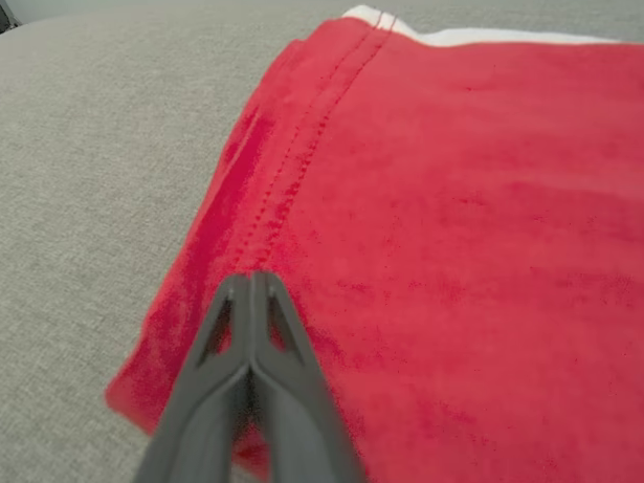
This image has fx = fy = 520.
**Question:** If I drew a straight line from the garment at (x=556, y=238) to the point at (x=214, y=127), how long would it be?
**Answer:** 16.9 centimetres

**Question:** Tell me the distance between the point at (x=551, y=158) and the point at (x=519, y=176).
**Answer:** 0.8 centimetres

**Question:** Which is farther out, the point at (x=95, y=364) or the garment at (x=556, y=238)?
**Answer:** the point at (x=95, y=364)

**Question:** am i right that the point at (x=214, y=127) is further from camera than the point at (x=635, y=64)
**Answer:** yes

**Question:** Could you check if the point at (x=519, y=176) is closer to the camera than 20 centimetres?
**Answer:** yes

